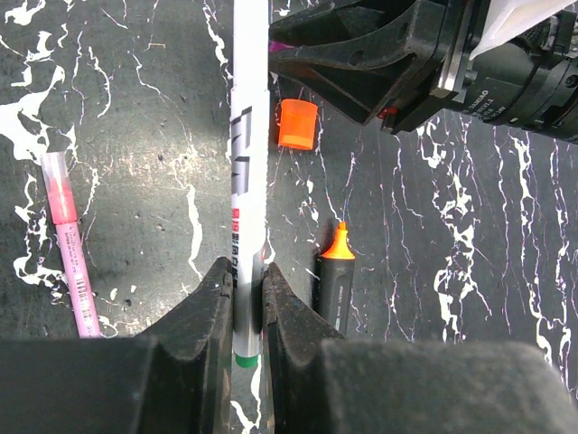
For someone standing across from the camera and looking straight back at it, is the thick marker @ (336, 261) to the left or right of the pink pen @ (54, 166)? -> left
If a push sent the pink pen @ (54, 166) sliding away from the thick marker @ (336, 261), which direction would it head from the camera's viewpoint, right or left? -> left
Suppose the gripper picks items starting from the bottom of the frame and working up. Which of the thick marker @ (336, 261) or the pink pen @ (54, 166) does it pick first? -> the thick marker
